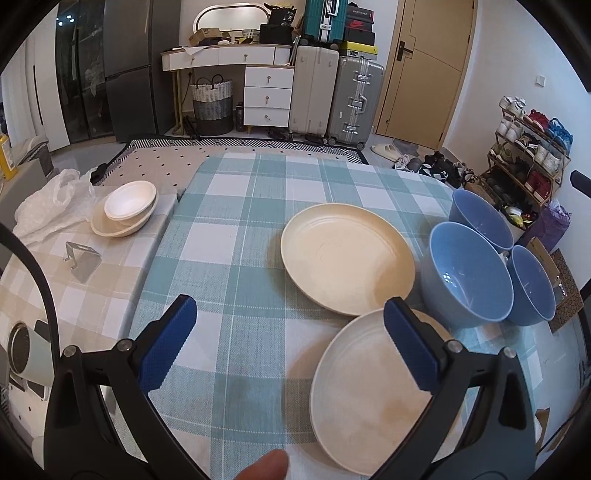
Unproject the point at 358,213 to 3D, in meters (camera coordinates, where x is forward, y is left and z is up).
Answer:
(0.447, -0.137, 0.037)

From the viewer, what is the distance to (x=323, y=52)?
1443mm

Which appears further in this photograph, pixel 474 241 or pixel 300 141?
pixel 300 141

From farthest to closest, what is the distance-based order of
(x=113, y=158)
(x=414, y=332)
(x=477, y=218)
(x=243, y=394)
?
1. (x=113, y=158)
2. (x=477, y=218)
3. (x=243, y=394)
4. (x=414, y=332)

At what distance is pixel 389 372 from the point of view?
24.2 centimetres

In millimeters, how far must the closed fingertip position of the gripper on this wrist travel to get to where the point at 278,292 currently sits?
215

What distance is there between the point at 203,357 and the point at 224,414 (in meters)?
0.08

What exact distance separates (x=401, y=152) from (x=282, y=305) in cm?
257.9

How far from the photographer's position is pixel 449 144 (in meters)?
2.48

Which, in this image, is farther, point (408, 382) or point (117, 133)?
point (117, 133)

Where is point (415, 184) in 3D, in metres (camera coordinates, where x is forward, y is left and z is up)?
(0.636, -0.399, 0.151)

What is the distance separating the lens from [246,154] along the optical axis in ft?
2.07

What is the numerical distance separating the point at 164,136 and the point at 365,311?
241.1 centimetres

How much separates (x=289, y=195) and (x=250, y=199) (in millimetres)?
89

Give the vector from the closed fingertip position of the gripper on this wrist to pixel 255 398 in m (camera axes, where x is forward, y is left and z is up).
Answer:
(0.089, 0.043, -0.171)

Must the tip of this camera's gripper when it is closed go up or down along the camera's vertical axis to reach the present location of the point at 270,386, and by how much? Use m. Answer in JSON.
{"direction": "down", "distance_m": 0.159}

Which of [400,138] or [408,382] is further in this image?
[400,138]

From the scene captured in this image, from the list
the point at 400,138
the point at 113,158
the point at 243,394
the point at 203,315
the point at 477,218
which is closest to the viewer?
the point at 243,394

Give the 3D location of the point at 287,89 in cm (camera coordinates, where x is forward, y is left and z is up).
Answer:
(171.7, 3.1, 124.9)

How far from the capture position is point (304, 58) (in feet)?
4.90

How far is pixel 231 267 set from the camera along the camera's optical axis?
0.36m

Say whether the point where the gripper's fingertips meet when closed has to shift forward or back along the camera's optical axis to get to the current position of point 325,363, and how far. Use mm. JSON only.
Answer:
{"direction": "forward", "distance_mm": 101}

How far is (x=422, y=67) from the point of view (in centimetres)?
184.1

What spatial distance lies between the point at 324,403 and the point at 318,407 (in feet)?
0.04

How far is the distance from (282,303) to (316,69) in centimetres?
194.6

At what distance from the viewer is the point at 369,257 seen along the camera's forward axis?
39.3 cm

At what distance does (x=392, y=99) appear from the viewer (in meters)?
2.24
